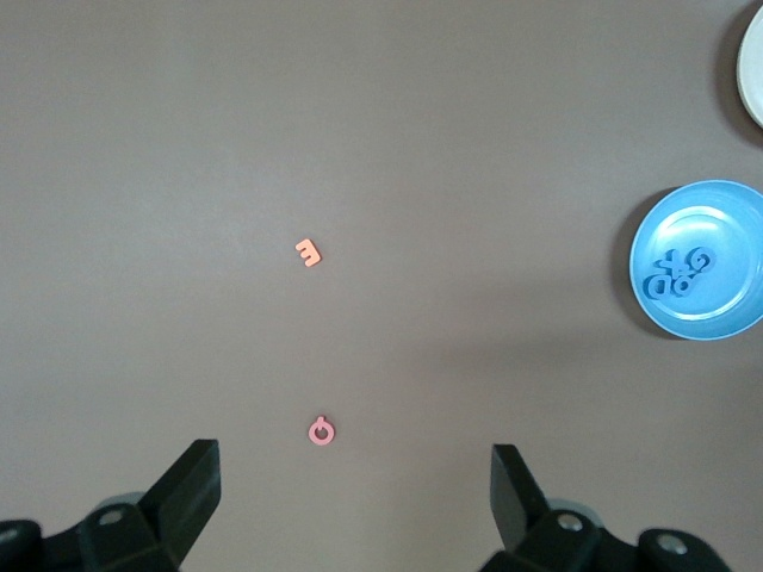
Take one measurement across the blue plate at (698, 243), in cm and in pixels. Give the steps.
Physical size ≈ 19.6 cm
Edge pixels: (696, 182), (696, 339)
Size in pixels = 339 − 182 = 157 px
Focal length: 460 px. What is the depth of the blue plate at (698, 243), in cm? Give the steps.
Distance = focal length × physical size ÷ size in pixels = 460 × 19.6 ÷ 157 = 57.4 cm
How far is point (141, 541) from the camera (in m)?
0.096
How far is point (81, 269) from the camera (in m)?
0.601
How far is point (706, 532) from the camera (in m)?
0.629
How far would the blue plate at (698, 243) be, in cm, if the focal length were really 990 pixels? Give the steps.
Distance = focal length × physical size ÷ size in pixels = 990 × 19.6 ÷ 157 = 123.6 cm
